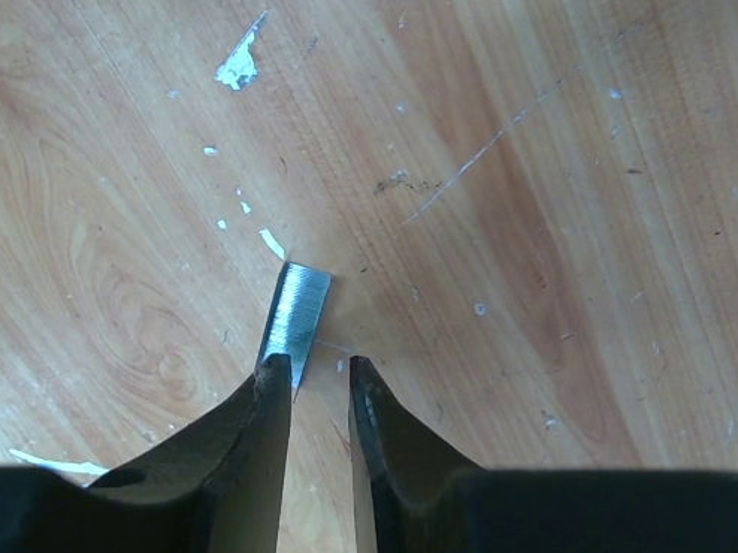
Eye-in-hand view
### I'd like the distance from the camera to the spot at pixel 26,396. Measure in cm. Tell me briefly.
The distance between the lens and the spot at pixel 26,396 is 17.0 cm.

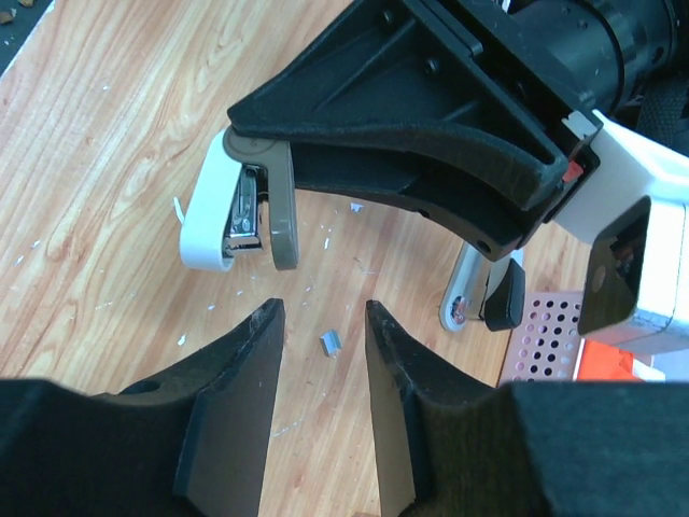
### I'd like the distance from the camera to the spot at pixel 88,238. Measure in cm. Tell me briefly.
The distance between the lens and the spot at pixel 88,238 is 22.5 cm.

